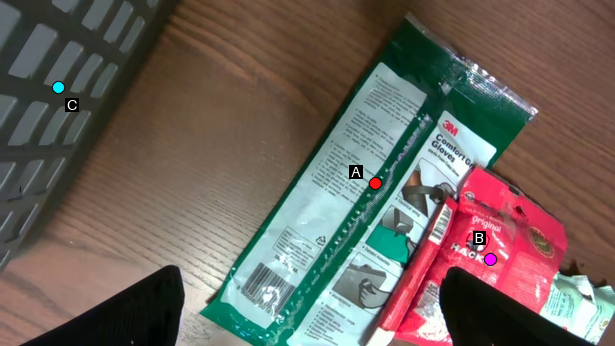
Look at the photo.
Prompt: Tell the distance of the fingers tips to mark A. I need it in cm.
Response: roughly 17.4 cm

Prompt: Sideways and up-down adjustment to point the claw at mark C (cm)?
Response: left: 13.6 cm, up: 4.0 cm

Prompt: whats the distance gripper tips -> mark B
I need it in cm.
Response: roughly 21.5 cm

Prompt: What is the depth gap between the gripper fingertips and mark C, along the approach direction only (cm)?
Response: roughly 9.9 cm

